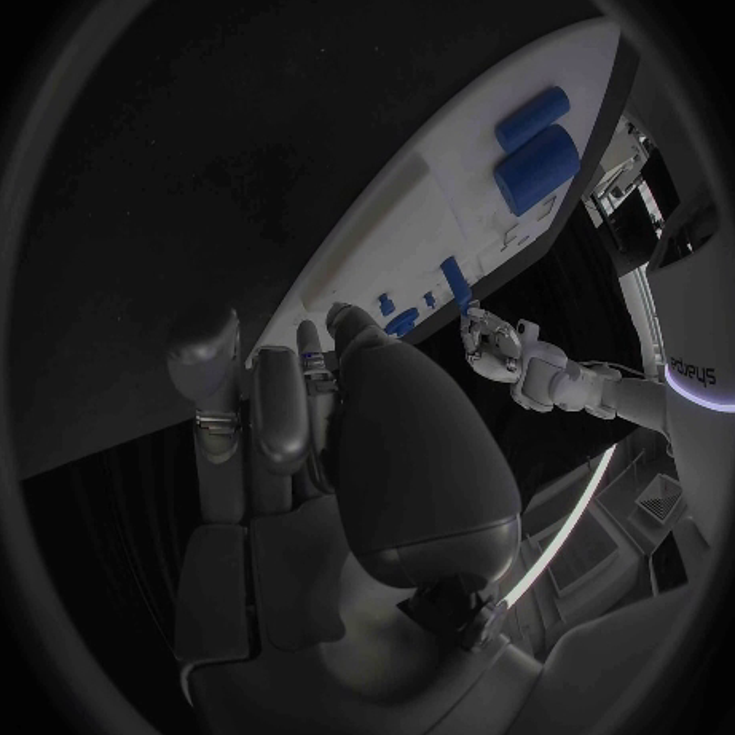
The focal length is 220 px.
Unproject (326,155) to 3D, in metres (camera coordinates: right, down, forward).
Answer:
(-0.017, -0.073, 0.074)

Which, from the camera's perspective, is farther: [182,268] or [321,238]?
[321,238]

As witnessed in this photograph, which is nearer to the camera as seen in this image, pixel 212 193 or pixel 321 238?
pixel 212 193

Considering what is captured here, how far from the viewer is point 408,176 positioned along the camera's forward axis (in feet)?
0.287

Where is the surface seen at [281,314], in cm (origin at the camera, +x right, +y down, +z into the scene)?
(-6.5, -3.2, 15.3)

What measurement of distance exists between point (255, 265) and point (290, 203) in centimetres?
3.8

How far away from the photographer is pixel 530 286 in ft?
4.095

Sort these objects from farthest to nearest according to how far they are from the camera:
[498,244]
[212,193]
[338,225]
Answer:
[498,244] > [338,225] > [212,193]

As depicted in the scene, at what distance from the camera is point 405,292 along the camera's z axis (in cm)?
21.5

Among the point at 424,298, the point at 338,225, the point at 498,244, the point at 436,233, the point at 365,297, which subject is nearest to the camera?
the point at 338,225

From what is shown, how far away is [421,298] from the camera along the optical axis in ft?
1.056

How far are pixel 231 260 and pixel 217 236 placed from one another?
0.055ft

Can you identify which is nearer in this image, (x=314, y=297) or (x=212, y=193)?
(x=212, y=193)

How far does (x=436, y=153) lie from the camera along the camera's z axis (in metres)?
0.087

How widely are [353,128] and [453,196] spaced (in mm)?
89

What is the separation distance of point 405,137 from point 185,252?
11.4 centimetres

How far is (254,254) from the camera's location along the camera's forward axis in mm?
100

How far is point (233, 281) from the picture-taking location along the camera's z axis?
4.21 inches

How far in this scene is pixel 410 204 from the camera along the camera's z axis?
9.7cm

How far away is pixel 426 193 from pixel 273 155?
0.074m

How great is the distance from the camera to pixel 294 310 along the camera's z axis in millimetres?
157

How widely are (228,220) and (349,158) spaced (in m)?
0.060

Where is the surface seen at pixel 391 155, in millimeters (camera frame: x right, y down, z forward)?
(12, -84, 87)
